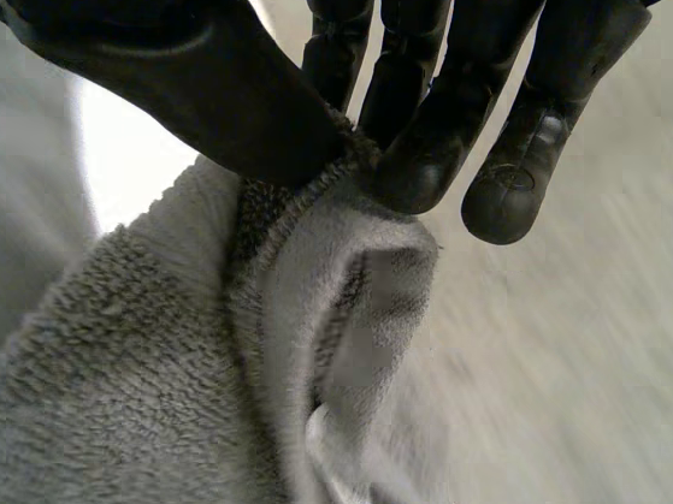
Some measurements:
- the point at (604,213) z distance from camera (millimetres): 534
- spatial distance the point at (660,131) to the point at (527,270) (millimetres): 210
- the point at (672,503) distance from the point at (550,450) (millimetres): 120
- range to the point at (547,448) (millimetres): 540
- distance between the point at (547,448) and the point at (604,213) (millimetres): 279
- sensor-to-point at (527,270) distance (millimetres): 568
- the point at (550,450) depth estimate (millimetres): 538
